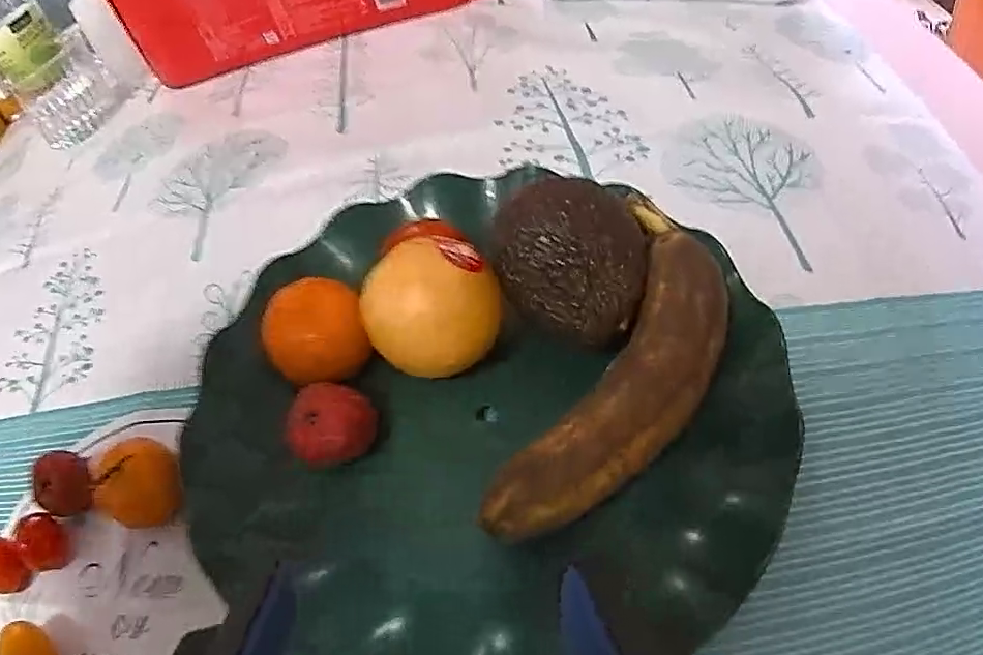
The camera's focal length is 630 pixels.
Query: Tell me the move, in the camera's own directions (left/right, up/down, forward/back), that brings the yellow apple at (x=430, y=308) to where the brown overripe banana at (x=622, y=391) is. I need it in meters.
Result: 0.065 metres right, then 0.030 metres down, then 0.019 metres back
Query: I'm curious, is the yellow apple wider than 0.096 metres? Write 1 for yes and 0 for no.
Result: 0
